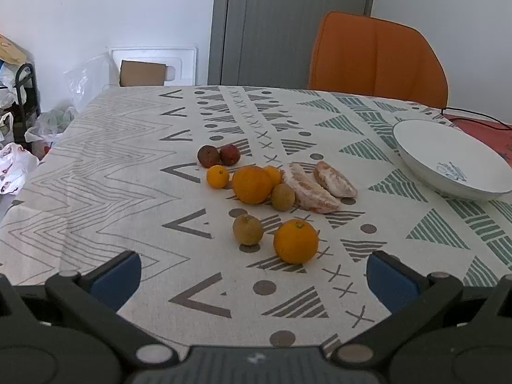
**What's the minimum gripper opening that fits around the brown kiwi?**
about 27 mm

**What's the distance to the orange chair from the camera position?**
about 945 mm

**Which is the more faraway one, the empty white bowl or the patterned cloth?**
the empty white bowl

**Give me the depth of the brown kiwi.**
about 293 mm

